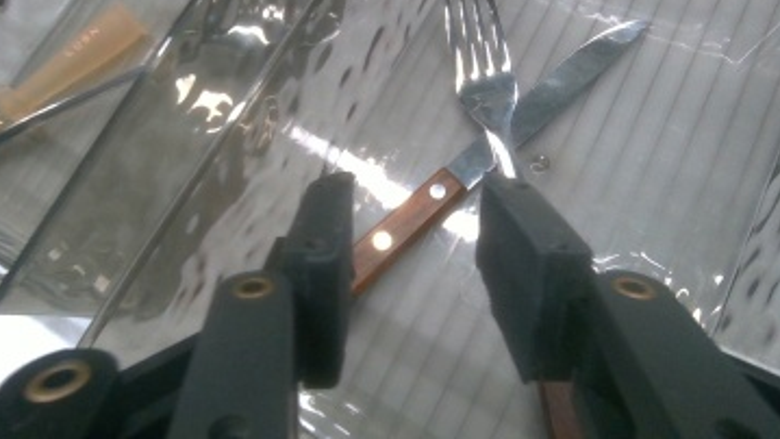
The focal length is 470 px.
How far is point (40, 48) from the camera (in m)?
0.252
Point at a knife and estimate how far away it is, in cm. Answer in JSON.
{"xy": [565, 83], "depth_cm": 19.7}
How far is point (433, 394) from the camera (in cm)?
16.7
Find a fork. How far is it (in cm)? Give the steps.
Pixel: (485, 81)
Endpoints: (454, 84), (511, 70)
Size in the image = sqrt((511 - 454)^2 + (84 - 70)^2) = 59 px
Physical size: about 2.5 cm
Distance = focal length * physical size / size in the image = 470 * 2.5 / 59 = 19.9 cm
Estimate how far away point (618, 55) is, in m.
0.197
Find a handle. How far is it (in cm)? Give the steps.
Pixel: (435, 196)
Endpoints: (387, 216), (412, 243)
Size in the image = sqrt((412 - 387)^2 + (243 - 216)^2) = 37 px
Physical size: about 1.5 cm
Distance = focal length * physical size / size in the image = 470 * 1.5 / 37 = 19.1 cm
